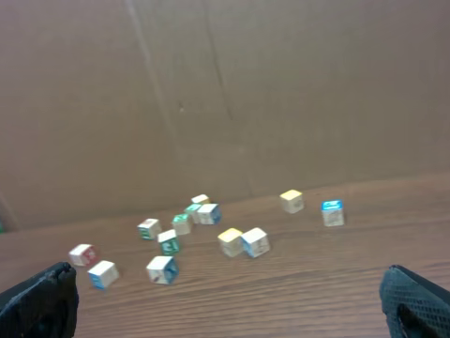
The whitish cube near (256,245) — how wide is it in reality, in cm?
Close to 4.0 cm.
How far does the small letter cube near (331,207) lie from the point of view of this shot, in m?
Its depth is about 0.477 m.
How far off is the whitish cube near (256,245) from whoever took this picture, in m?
Around 0.457 m.
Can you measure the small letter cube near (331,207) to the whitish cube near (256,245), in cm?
~13.2 cm
